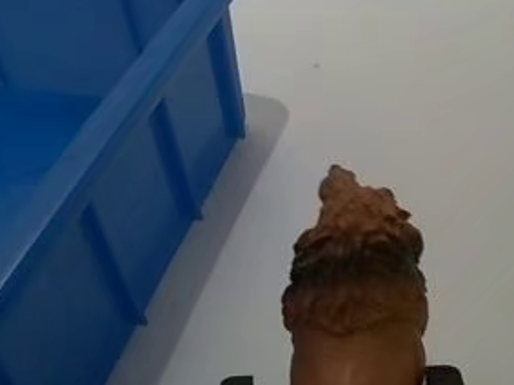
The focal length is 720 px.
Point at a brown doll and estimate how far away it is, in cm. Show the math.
Position in the image: (353, 300)
Opposite edges: (292, 356), (423, 357)
Span in pixels = √((423 − 292)² + (357 − 356)²) = 131 px
Actual span ≈ 2.9 cm
Distance = focal length × actual span ÷ span in pixels = 720 × 2.9 ÷ 131 = 15.9 cm
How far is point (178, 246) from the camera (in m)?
0.247
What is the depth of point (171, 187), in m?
0.233
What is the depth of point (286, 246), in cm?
24.8
